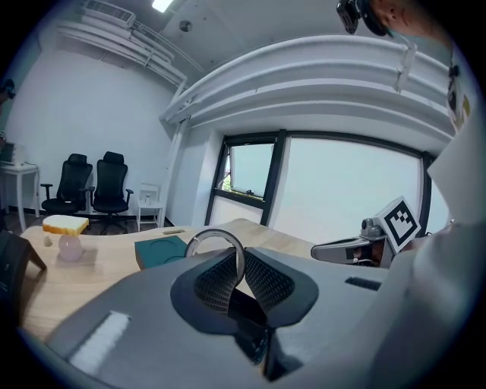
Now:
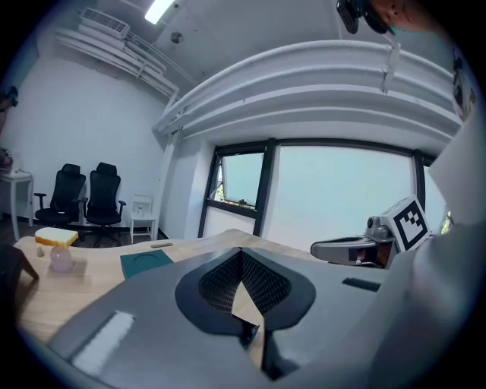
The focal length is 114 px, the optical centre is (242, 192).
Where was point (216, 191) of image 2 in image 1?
[223, 181]
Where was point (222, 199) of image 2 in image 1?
[230, 189]
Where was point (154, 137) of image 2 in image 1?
[161, 126]
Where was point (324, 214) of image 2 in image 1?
[331, 208]
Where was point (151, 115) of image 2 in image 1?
[158, 104]
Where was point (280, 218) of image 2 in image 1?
[288, 209]
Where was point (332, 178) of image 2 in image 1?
[341, 172]
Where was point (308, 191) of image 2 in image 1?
[317, 184]
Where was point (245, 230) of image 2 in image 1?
[253, 220]
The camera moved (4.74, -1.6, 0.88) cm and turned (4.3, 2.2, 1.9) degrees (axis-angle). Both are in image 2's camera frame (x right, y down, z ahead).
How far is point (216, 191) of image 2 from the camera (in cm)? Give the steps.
In image 1: (223, 181)
Lens distortion: small
Corrected for the turn = (223, 181) rotated by (-4.3, -2.2, -1.9) degrees = (218, 190)
Disparity in x = 218 - 216 = 2 px, too small to triangulate
Depth ≈ 190.0 cm
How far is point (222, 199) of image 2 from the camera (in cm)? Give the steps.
In image 1: (230, 189)
Lens distortion: small
Corrected for the turn = (230, 189) rotated by (-4.3, -2.2, -1.9) degrees = (226, 198)
Disparity in x = 226 - 222 = 4 px, too small to triangulate
Depth ≈ 198.9 cm
